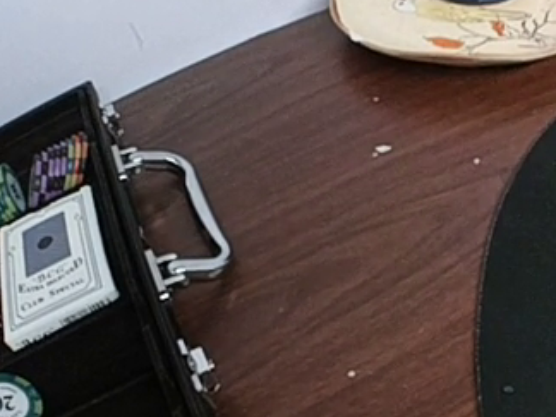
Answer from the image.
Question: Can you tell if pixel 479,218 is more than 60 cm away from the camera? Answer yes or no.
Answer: no

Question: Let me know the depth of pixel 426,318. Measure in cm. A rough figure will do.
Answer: 25 cm

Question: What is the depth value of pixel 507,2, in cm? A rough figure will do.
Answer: 40 cm

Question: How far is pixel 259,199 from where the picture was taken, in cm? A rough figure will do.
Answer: 33 cm

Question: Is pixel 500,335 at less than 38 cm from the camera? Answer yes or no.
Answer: yes

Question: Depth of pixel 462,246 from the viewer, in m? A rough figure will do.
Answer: 0.28 m

